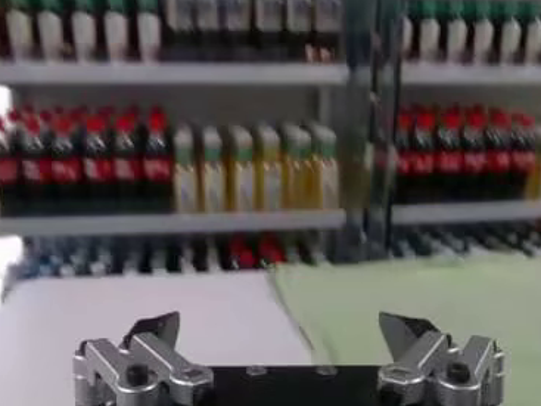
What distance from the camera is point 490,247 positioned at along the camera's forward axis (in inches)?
57.61

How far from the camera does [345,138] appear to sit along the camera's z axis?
4.011ft

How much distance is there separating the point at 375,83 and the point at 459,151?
0.353 meters

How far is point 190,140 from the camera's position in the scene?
1.174 metres

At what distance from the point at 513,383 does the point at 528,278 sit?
0.271 m

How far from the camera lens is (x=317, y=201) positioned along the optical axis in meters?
1.250

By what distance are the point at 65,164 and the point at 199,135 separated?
337mm

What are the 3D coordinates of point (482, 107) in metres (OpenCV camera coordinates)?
(0.659, -0.298, 1.535)

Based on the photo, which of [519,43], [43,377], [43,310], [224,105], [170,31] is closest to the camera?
[43,377]

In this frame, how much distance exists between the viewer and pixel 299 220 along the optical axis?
1223mm

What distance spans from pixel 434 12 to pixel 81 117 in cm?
93.4

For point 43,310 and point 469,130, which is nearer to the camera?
point 43,310

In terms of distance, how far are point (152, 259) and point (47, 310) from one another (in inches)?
29.93

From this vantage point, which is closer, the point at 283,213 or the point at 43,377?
the point at 43,377

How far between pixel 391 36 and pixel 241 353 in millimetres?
833

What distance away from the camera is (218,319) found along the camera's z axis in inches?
21.88

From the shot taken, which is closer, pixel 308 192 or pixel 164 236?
pixel 308 192

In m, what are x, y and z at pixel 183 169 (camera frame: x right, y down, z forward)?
(-0.211, -0.082, 1.173)

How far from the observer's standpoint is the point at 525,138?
1.312m

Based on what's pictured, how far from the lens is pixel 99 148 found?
1131mm

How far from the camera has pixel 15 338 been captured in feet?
1.645

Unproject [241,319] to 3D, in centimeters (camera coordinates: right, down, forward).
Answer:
(-3.4, 13.3, 55.7)

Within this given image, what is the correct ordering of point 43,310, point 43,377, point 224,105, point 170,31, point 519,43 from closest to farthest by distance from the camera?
point 43,377 < point 43,310 < point 170,31 < point 519,43 < point 224,105
